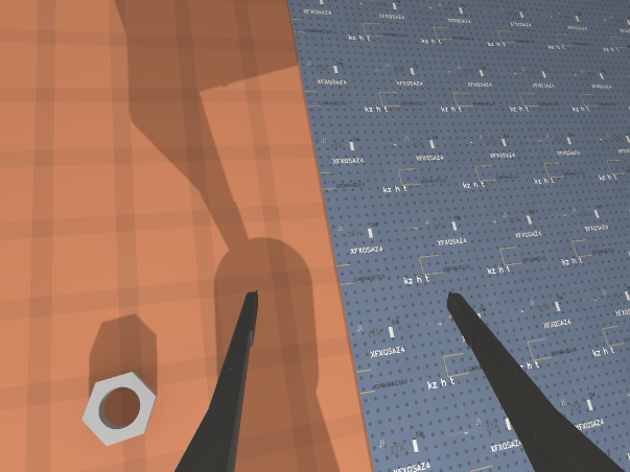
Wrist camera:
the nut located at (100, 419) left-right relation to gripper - left
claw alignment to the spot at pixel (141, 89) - 8.7 cm left, then 6.8 cm up
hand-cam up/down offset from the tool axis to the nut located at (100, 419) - 2.0 cm down
